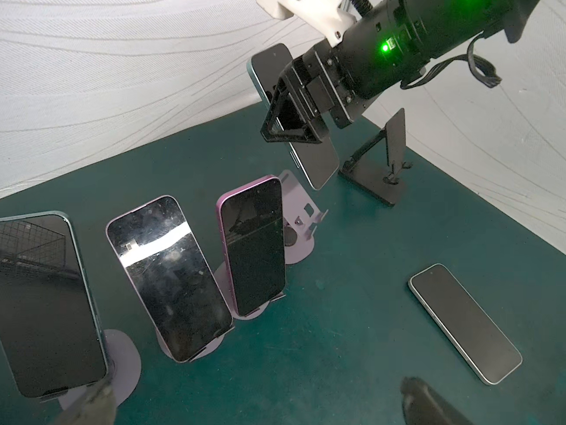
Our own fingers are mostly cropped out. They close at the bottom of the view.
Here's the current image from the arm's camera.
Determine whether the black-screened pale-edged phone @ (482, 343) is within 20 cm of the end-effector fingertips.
no
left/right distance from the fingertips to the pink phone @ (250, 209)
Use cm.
Relative to the jaws, the side-to-side position of the pink phone @ (250, 209) is 0.3 cm to the left.
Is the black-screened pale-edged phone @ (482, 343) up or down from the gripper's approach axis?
For pointing at the black-screened pale-edged phone @ (482, 343), the required vertical shift in the gripper's own frame is down.
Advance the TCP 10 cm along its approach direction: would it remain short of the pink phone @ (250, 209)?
yes
